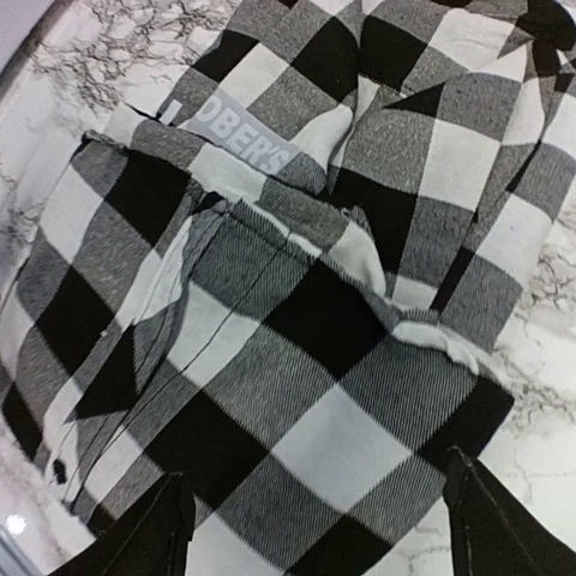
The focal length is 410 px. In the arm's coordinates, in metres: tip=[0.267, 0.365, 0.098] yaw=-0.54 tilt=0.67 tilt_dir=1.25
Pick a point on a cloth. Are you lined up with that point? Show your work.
Cloth: at (329, 409)
Where the gripper would land if it went straight down: (335, 450)
Gap right in the image ≈ -0.003 m
Gap up in the image ≈ 0.016 m
Image right, in the arm's axes = (cos(yaw), sin(yaw)) = (cos(-0.54), sin(-0.54)) = (0.858, -0.514)
Image up, in the arm's axes = (-sin(yaw), cos(yaw)) = (0.514, 0.858)
Move = gap right × image right + gap up × image up = -0.003 × (0.858, -0.514) + 0.016 × (0.514, 0.858) = (0.006, 0.015) m
Goal = tip + move = (0.267, 0.365) + (0.006, 0.015) = (0.273, 0.380) m
Distance to move = √(0.006² + 0.015²) = 0.016 m
Lined up (within 0.02 m)? 0.016 < 0.02, so yes
